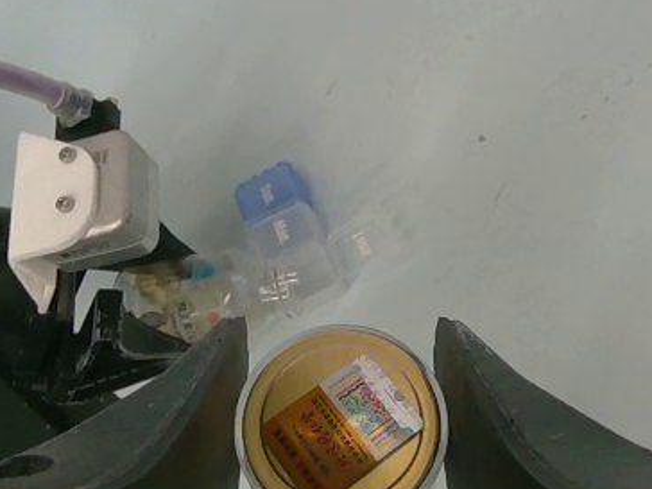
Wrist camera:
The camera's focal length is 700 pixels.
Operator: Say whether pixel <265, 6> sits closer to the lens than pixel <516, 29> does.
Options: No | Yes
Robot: No
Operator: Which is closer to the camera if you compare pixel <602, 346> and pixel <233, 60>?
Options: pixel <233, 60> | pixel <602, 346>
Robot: pixel <602, 346>
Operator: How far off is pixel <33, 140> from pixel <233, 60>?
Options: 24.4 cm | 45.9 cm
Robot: 24.4 cm
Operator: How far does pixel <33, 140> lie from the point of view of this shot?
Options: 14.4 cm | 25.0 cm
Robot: 25.0 cm
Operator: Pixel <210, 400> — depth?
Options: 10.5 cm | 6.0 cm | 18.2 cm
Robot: 10.5 cm
